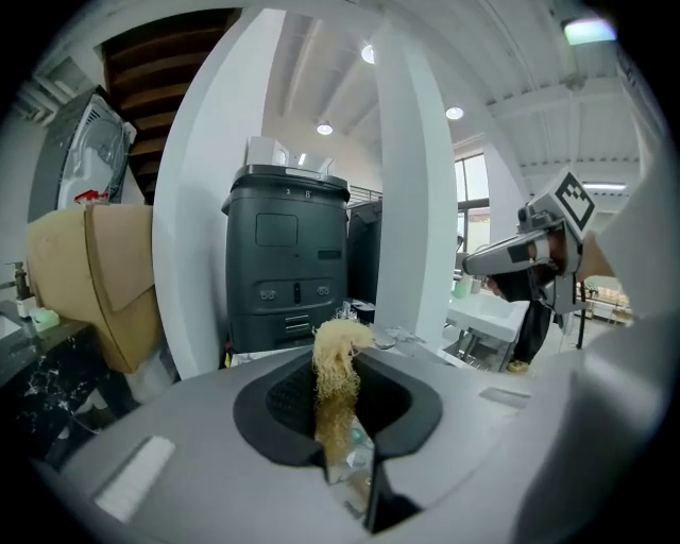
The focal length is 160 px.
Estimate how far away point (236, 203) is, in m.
0.523
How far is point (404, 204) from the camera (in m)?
0.546
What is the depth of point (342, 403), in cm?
9.2
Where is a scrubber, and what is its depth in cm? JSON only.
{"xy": [338, 371], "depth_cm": 9.0}
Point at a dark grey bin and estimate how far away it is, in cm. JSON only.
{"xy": [286, 266], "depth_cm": 60.3}
